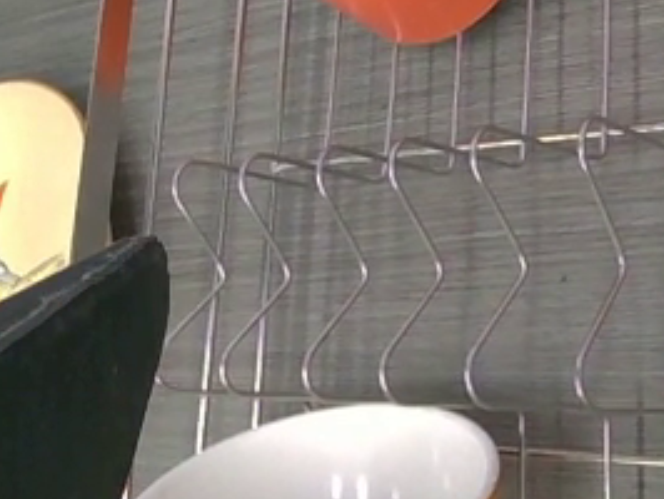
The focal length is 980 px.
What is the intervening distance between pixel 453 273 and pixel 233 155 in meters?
0.133

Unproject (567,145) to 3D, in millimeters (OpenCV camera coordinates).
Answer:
(89, -39, 362)

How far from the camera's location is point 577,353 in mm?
349

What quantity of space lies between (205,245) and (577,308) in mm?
187

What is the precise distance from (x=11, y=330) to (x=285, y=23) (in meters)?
0.362

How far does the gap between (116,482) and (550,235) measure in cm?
25.2

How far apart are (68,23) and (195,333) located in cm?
20.3

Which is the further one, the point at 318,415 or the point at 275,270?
the point at 275,270

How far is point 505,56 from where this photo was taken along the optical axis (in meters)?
0.383

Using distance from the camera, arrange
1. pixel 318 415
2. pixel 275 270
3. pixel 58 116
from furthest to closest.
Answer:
pixel 58 116, pixel 275 270, pixel 318 415

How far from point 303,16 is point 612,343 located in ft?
0.692

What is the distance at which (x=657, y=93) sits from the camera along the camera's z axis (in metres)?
0.343

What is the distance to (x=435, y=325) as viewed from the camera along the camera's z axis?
1.266ft

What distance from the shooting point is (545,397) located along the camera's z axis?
35.4 cm

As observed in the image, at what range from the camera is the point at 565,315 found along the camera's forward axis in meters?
0.354

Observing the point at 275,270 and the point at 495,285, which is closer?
the point at 495,285

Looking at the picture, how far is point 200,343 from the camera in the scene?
1.501 ft

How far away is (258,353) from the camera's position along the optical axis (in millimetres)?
434

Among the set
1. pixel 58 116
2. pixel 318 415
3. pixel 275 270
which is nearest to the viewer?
pixel 318 415

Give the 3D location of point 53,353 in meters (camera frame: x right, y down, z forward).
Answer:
(-0.031, 0.011, 0.116)

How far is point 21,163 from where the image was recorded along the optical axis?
0.536m

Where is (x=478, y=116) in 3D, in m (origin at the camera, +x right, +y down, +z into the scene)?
(0.059, -0.054, 0.388)
